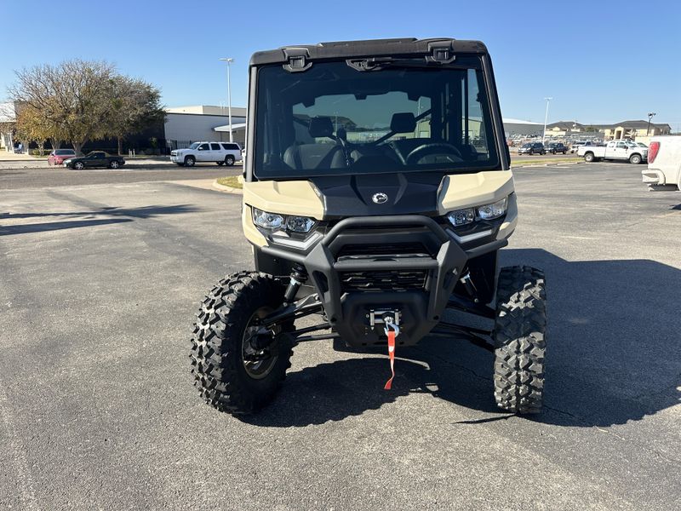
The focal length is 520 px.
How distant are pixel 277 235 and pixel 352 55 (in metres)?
1.44

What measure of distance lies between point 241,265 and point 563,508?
6052 mm

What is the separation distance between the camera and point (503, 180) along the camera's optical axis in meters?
3.42

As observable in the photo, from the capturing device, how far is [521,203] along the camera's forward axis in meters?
15.8

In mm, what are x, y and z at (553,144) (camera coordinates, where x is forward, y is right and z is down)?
(65562, 26921, -14025)

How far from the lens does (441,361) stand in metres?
4.46

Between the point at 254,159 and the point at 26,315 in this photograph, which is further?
the point at 26,315

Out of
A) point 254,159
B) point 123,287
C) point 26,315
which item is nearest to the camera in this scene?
point 254,159

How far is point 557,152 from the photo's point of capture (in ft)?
216

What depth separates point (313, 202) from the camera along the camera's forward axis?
3.19 m

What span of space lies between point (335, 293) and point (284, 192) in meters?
0.78

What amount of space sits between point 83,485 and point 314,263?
177 centimetres

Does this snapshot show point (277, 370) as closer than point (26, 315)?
Yes

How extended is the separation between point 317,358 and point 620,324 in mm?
3145

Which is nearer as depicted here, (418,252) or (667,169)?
(418,252)

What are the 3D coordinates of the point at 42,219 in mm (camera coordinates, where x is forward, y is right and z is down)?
(13406, -7702, -934)

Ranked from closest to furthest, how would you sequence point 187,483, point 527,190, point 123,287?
point 187,483
point 123,287
point 527,190

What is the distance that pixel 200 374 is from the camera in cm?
338

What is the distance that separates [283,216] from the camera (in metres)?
3.28

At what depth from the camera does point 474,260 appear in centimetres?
363

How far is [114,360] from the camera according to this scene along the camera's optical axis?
4.61 metres

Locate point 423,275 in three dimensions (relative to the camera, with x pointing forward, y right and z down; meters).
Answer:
(3.09, 0.49, 0.12)

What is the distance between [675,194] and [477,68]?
17287 millimetres
